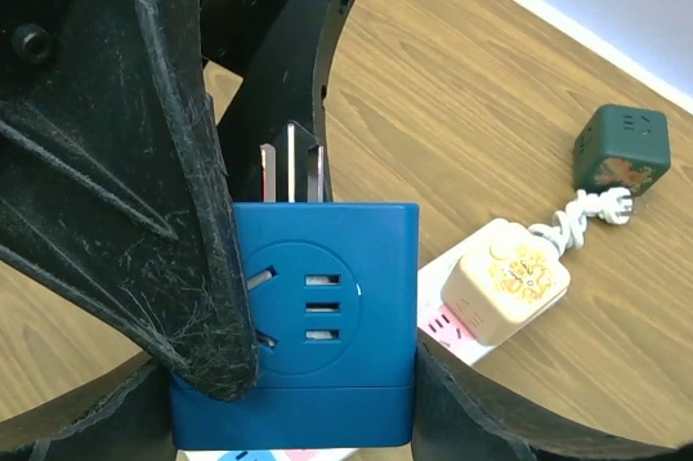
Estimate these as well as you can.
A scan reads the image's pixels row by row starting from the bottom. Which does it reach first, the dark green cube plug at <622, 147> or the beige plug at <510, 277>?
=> the beige plug
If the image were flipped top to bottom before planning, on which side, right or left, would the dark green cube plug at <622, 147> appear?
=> right
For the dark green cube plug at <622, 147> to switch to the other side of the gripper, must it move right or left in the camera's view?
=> left
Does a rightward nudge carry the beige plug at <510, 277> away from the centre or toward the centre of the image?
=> away from the centre
